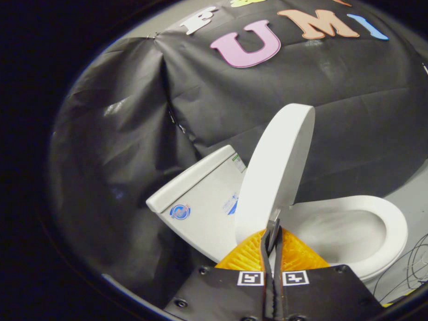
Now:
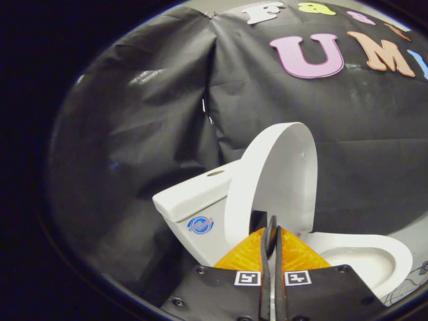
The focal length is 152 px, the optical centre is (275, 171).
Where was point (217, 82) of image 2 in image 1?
[177, 94]
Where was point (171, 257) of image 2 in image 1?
[179, 253]
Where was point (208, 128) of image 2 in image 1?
[181, 135]
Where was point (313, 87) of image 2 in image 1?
[260, 72]
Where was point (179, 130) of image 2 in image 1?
[155, 144]
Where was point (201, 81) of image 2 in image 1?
[162, 98]
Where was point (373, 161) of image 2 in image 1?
[340, 124]
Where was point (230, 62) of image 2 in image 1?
[182, 73]
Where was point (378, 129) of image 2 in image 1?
[333, 92]
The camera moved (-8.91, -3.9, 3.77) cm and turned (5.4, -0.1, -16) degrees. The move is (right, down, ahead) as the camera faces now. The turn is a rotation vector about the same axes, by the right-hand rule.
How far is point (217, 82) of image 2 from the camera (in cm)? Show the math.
In image 1: (177, 94)
Lens distortion: too large to triangulate
Depth by eye ≈ 55.4 cm
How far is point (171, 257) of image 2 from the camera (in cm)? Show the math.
In image 1: (179, 253)
Lens distortion: too large to triangulate
Depth by eye ≈ 26.9 cm
